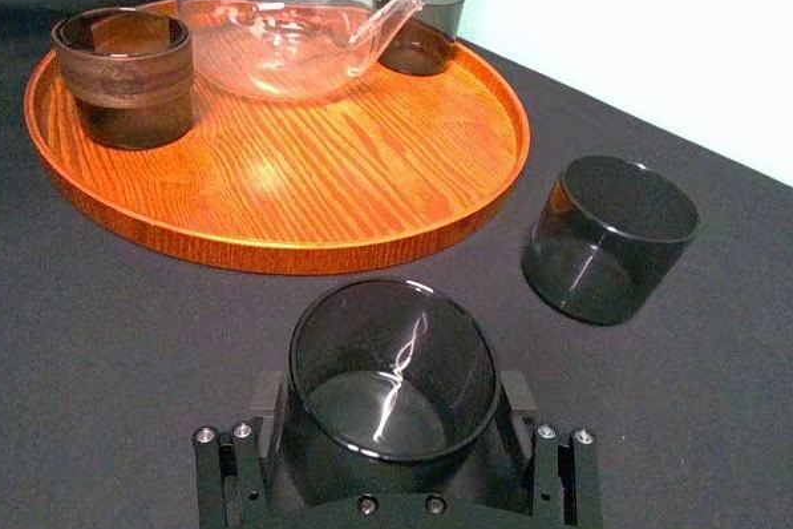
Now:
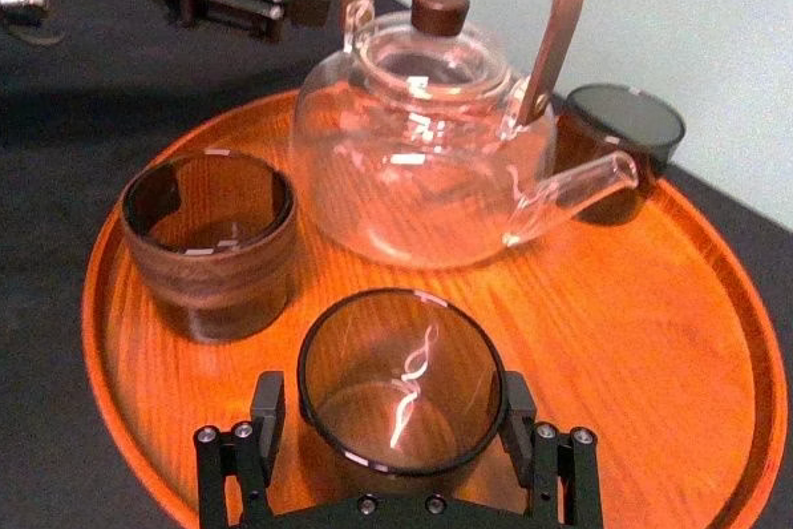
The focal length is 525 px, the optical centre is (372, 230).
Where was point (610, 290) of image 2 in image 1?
[426, 109]
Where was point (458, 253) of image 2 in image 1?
[315, 84]
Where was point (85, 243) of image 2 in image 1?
[10, 105]
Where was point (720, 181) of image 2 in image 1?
[506, 53]
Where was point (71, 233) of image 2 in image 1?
out of view
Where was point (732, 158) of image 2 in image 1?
[511, 33]
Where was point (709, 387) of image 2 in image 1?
[490, 151]
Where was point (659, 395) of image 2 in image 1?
[458, 156]
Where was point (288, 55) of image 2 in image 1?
out of view
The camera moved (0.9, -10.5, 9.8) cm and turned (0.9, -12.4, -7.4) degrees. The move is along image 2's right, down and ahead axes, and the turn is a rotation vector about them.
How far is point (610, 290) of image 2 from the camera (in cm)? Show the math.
Same point in image 1: (426, 109)
Lens distortion: small
Corrected for the turn = (426, 109) rotated by (-0.9, 12.4, 7.4) degrees = (560, 128)
Disparity in y = 128 - 290 = -162 px
Pixels from centre = 128 - 230 = -102 px
Depth = (focal length * move down - pixels from centre * move ahead) / disparity = (525 * (-10.5) - (-102) * 9.8) / (-162) = (-5512.5 - (-999.6)) / (-162) = -4512.9 / (-162) = 27.9 cm
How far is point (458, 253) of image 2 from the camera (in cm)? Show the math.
Same point in image 1: (315, 84)
Lens distortion: small
Corrected for the turn = (315, 84) rotated by (-0.9, 12.4, 7.4) degrees = (448, 94)
Disparity in y = 94 - 253 = -159 px
Pixels from centre = 94 - 230 = -136 px
Depth = (focal length * move down - pixels from centre * move ahead) / disparity = (525 * (-10.5) - (-136) * 9.8) / (-159) = (-5512.5 - (-1332.8)) / (-159) = -4179.7 / (-159) = 26.3 cm
